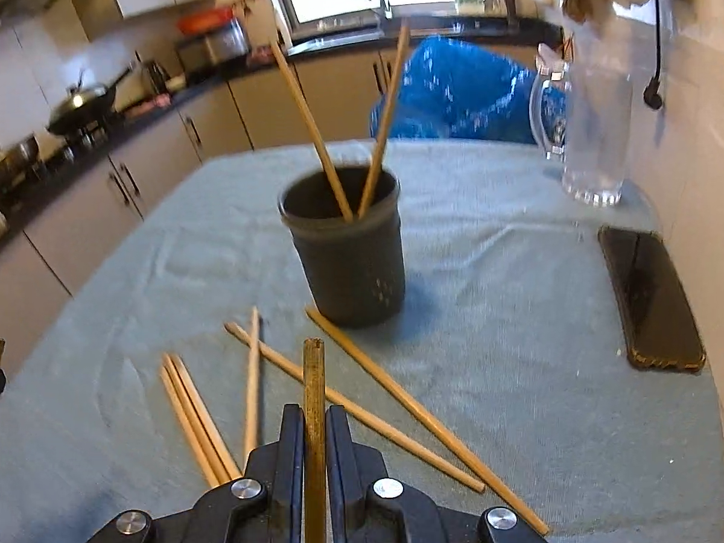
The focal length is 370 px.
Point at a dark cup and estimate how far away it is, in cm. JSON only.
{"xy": [344, 250], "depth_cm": 22.4}
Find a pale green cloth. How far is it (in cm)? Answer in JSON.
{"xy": [527, 384], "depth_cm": 20.7}
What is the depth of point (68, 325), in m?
0.40
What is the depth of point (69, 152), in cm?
99.4
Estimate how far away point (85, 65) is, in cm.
122.4
